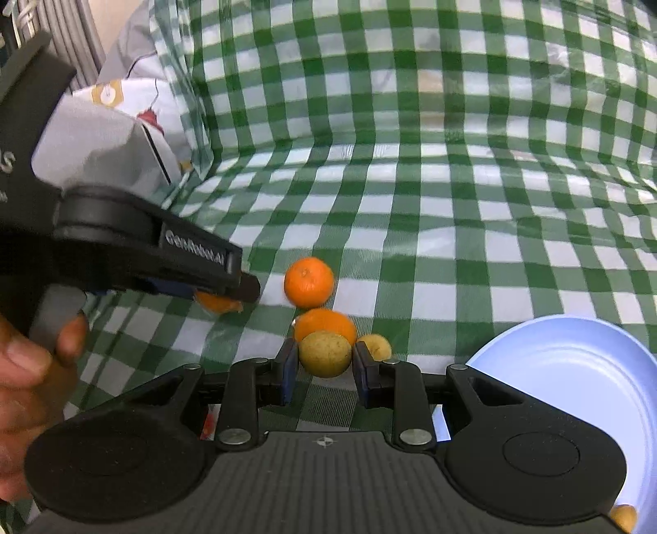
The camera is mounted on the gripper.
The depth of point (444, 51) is 29.4cm.
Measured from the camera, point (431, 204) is 29.4cm away.
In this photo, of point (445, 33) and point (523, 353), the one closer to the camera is point (523, 353).
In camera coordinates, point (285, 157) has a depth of 42.2cm.
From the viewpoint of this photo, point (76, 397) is 20.2cm away.
